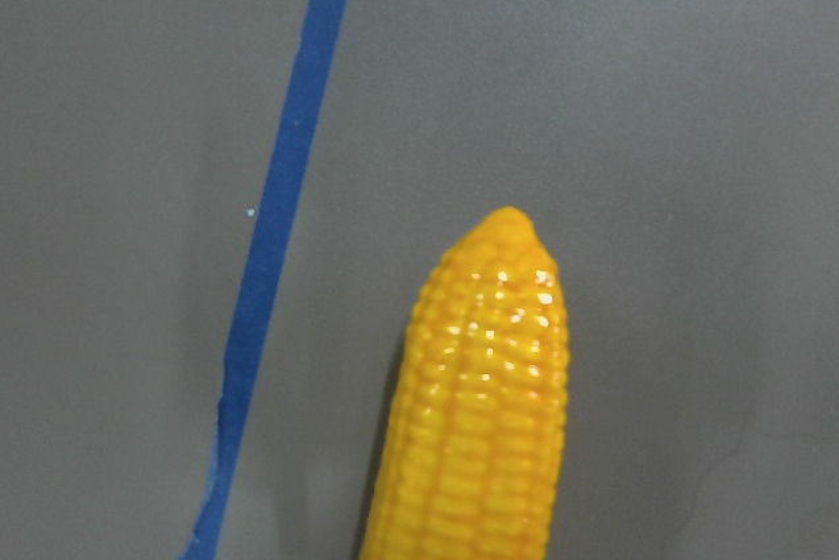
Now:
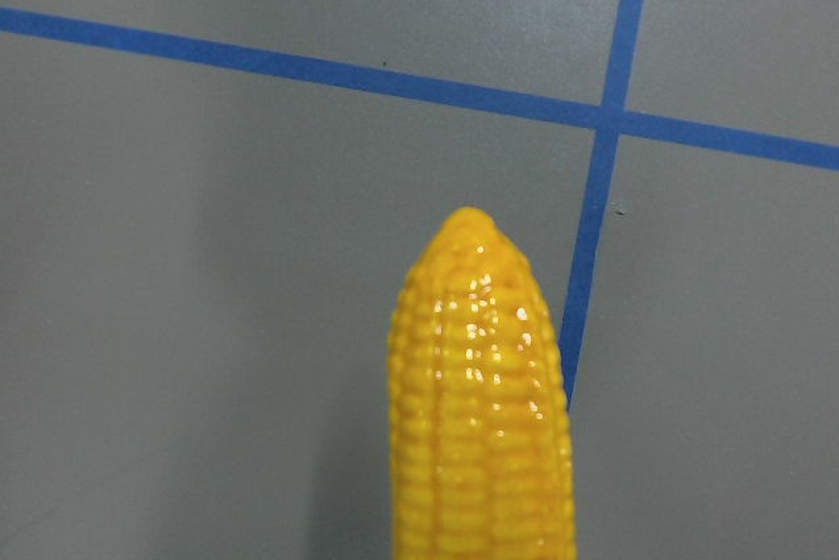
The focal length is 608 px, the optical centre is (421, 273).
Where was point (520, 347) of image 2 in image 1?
moved
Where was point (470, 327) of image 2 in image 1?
moved
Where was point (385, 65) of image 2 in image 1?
out of view
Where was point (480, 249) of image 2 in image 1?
moved
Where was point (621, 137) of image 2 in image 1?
out of view
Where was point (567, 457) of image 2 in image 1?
moved
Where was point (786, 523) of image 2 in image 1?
[662, 305]
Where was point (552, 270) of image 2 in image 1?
out of view
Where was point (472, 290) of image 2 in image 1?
moved
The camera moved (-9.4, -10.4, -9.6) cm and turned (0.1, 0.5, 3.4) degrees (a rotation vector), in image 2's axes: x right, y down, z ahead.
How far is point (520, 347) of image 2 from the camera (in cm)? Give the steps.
Match in image 1: it moved, so can't triangulate
Estimated depth ≈ 12.7 cm
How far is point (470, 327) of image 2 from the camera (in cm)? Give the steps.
Match in image 1: it moved, so can't triangulate
Estimated depth ≈ 12.6 cm
